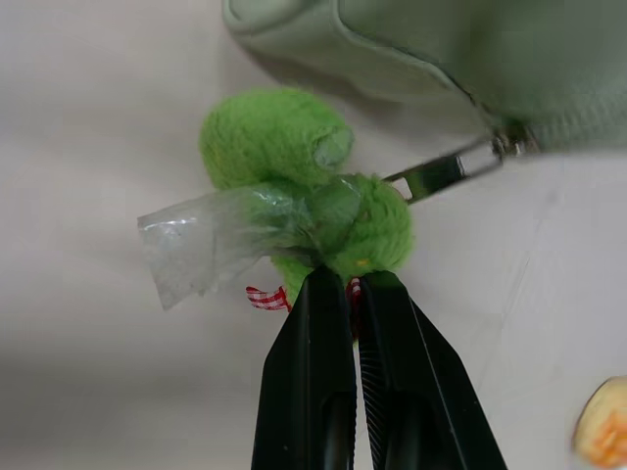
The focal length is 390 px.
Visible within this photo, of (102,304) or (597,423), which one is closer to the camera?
(102,304)

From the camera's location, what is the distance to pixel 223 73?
132 mm

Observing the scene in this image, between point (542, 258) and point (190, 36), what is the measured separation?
0.796ft

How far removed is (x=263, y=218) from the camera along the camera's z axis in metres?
0.094

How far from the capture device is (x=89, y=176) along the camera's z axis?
0.120 metres

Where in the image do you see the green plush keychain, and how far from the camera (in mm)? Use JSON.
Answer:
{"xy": [323, 191], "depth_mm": 92}

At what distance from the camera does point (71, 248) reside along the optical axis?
0.121 metres

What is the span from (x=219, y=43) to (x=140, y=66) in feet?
0.088

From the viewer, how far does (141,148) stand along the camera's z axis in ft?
0.407

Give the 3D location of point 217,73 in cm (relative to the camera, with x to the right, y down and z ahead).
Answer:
(-3.1, -5.5, 13.1)

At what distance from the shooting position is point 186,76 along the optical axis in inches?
5.02

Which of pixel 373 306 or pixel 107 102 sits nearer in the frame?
pixel 373 306

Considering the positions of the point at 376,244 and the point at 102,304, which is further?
the point at 102,304

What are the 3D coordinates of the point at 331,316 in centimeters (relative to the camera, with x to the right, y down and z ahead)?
(0.4, 1.5, 7.3)

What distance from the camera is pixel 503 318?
0.818 feet

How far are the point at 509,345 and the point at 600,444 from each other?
0.207 metres

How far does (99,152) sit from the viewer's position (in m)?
0.120
